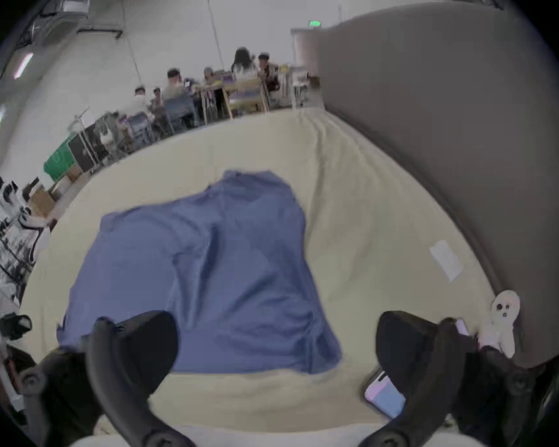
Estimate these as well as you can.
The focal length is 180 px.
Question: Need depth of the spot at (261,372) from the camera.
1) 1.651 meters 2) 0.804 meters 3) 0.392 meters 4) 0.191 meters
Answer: 4

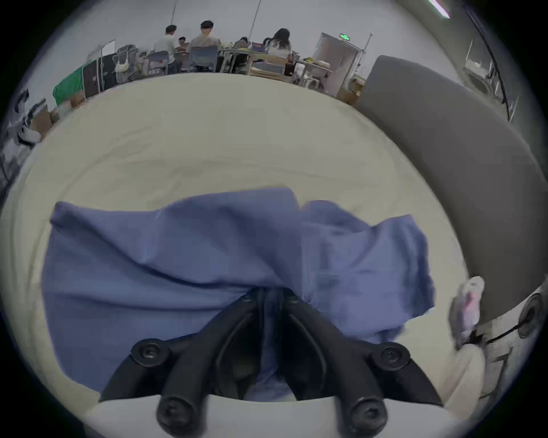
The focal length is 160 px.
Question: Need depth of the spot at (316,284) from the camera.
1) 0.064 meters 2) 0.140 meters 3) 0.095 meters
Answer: 3

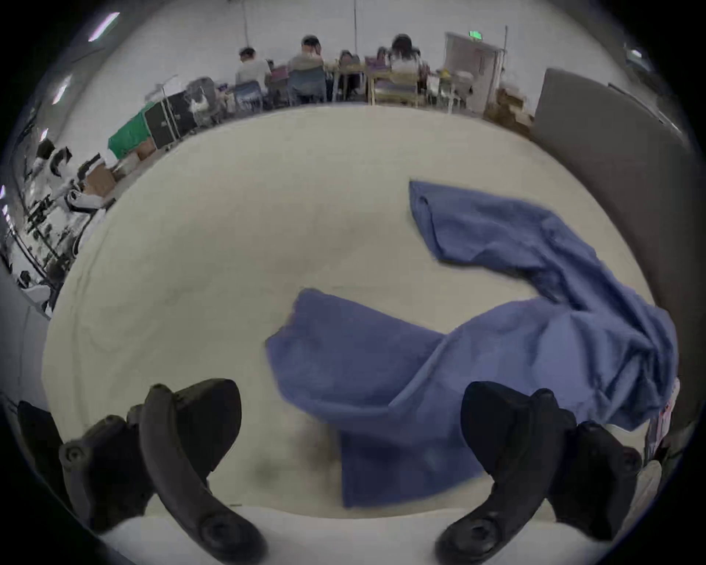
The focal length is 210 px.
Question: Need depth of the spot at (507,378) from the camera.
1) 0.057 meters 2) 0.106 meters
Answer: 2

